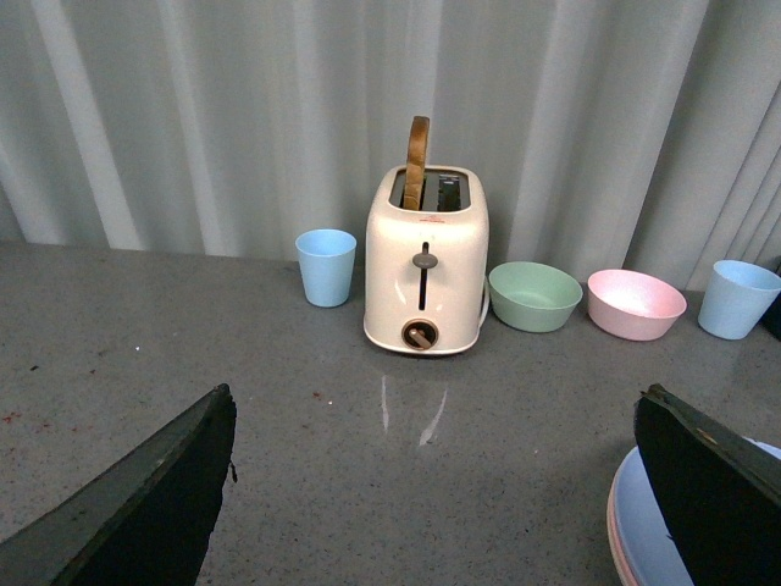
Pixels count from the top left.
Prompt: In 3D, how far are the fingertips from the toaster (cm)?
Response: ~39.6 cm

